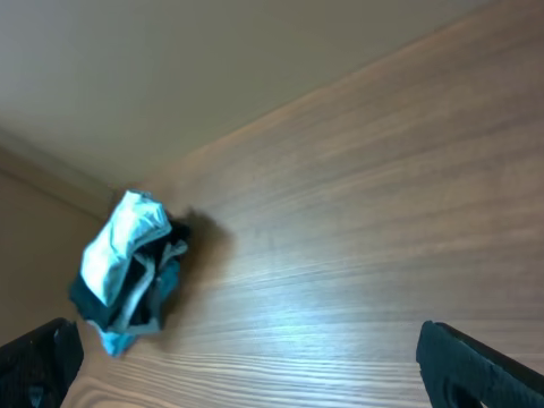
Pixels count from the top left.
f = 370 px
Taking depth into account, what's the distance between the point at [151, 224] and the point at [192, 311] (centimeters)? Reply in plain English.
Close to 18.1 cm.
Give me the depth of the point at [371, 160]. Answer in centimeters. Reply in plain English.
That's 59.1 cm.
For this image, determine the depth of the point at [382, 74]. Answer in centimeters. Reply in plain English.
Around 65.5 cm.
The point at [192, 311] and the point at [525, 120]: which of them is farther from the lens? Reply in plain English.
That's the point at [192, 311].
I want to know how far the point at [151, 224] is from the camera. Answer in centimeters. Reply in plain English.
About 66.6 cm from the camera.
